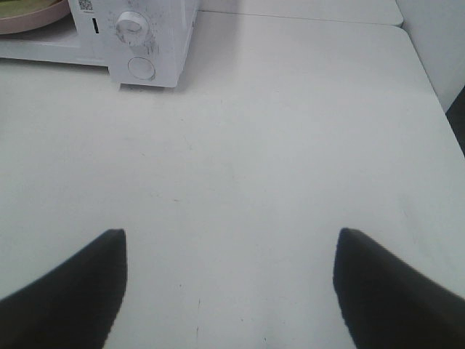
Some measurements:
<question>Quick one: depth of the round button located at (141,67), in millimeters? Leave out the unit.</question>
<answer>492</answer>
<question>How far should the jaws open to grab the round button located at (141,67), in millimeters? Leave out the unit.</question>
<answer>35</answer>
